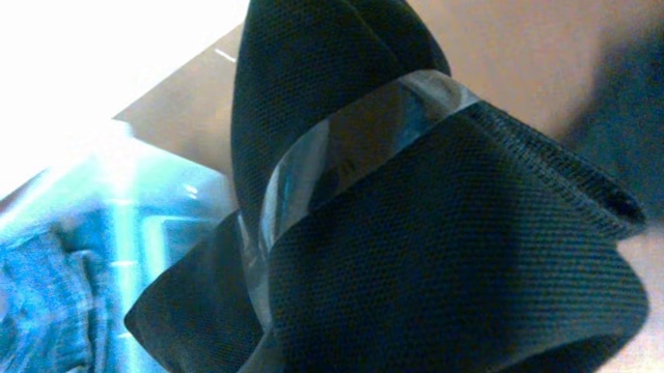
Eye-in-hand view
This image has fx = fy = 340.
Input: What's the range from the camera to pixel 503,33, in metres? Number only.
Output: 0.271
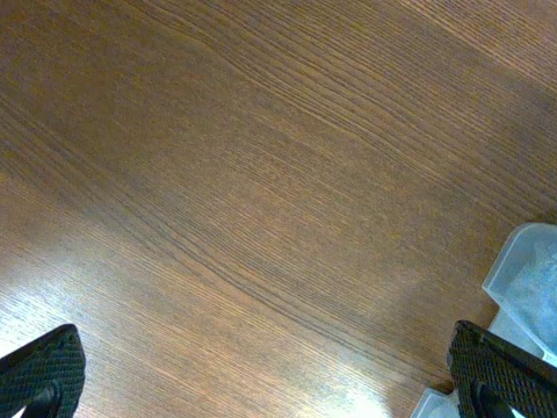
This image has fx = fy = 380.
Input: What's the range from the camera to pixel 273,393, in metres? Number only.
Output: 0.348
